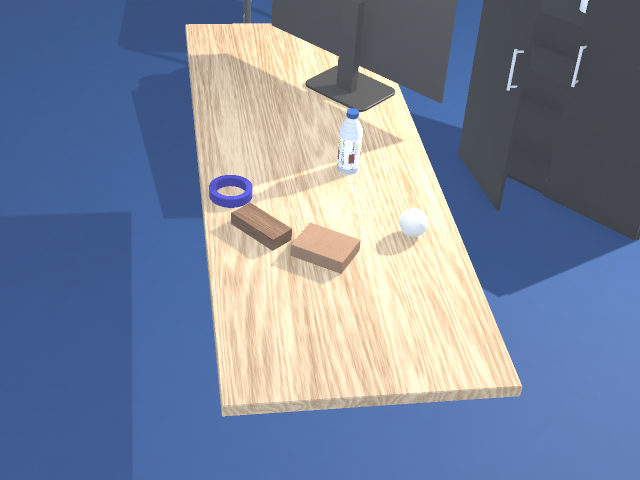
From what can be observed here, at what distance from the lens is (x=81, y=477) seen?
2729 mm

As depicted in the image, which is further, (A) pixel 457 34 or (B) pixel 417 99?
(A) pixel 457 34

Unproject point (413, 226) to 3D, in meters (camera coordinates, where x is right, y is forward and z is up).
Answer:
(0.214, 2.371, 0.031)

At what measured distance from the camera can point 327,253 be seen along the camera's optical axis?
7.525 ft

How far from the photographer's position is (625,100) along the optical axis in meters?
3.48

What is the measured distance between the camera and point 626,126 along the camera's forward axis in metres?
3.52

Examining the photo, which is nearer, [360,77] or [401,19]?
[401,19]

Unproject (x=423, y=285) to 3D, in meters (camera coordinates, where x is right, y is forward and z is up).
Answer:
(0.228, 2.277, -0.100)

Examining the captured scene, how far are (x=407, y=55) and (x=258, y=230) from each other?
71.9 centimetres

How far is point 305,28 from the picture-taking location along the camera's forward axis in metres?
2.96

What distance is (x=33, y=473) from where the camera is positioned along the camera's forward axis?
8.956 ft

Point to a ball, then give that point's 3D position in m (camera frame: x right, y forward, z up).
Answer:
(413, 222), at (0.214, 2.370, 0.040)

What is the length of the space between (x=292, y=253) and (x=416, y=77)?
0.71 m

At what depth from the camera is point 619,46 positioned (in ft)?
11.18

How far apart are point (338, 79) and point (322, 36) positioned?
0.13 metres

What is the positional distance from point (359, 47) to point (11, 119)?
72.27 inches

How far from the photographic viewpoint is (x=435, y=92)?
2737 mm

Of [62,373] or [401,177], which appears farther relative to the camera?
[62,373]
